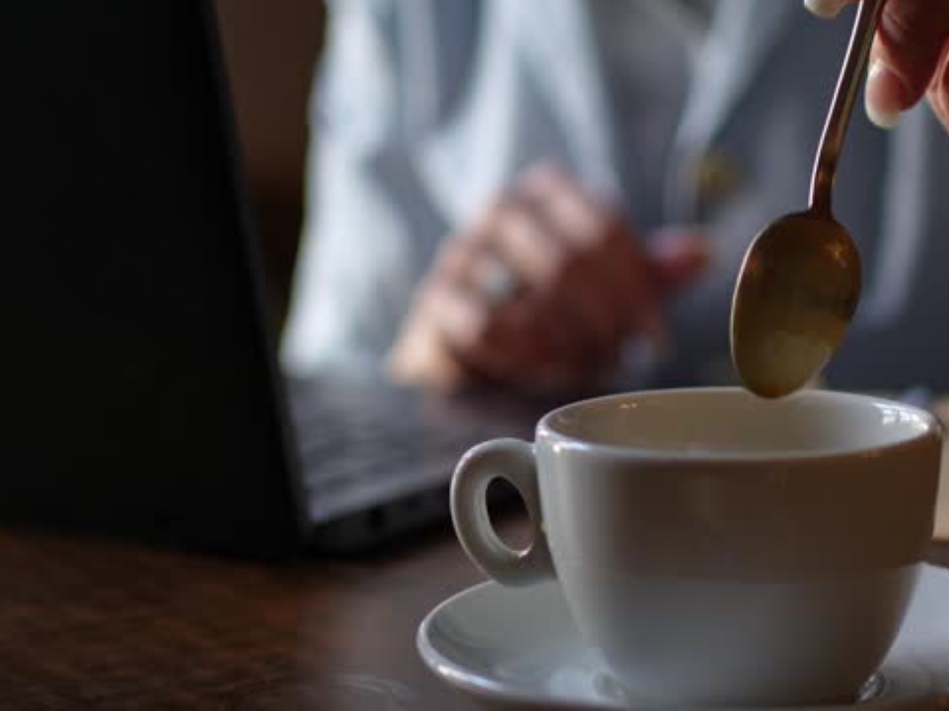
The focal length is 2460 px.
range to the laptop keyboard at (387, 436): 80.8 cm.
